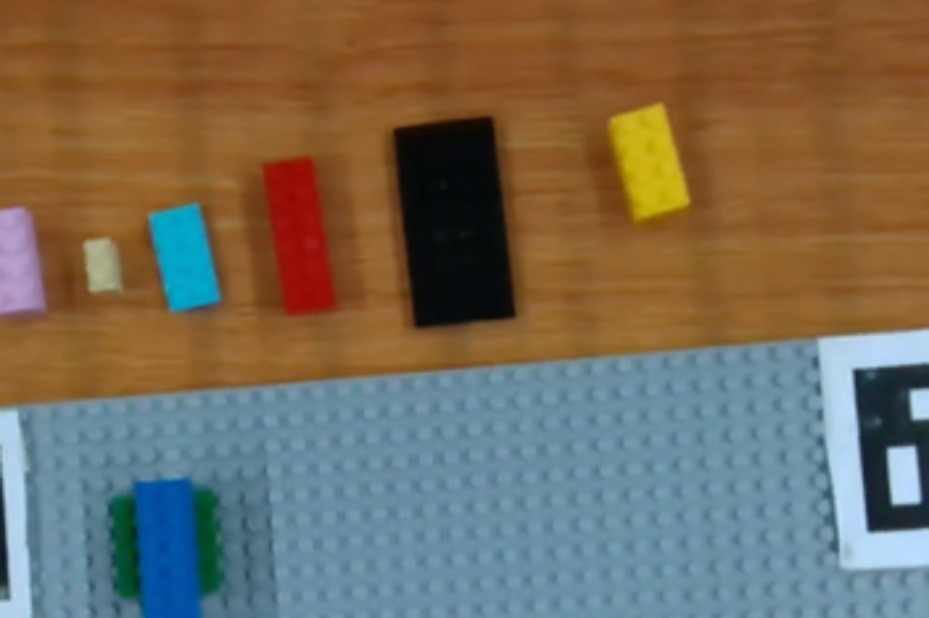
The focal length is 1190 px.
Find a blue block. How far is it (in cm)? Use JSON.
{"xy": [178, 223], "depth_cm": 37.8}
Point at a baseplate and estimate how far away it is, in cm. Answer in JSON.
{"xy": [529, 537], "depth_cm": 37.1}
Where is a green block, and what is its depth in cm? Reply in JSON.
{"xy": [125, 534], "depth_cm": 37.6}
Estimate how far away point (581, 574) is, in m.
0.37
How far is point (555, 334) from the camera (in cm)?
37.5
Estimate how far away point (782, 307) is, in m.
0.37
